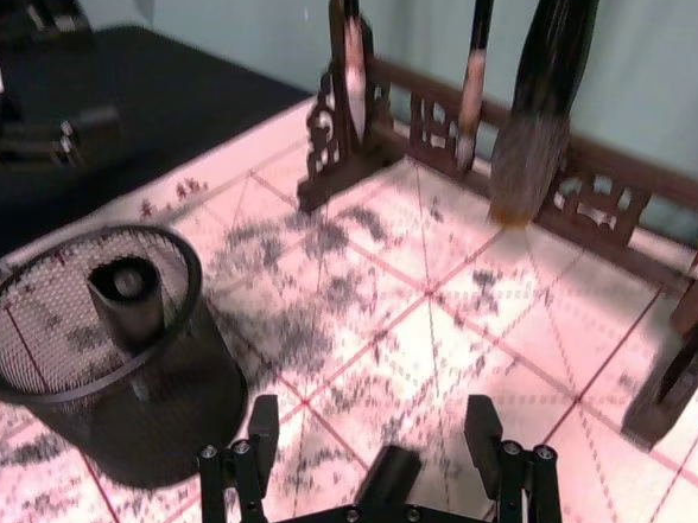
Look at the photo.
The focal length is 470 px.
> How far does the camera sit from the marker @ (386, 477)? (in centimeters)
21.3 centimeters
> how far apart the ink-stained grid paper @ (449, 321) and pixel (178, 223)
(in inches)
9.2 inches
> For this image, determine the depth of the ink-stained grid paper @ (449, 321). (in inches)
11.5 inches
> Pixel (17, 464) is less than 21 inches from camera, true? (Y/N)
Y
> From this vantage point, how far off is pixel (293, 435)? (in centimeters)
24.7 centimeters
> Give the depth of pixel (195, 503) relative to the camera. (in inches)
8.9 inches
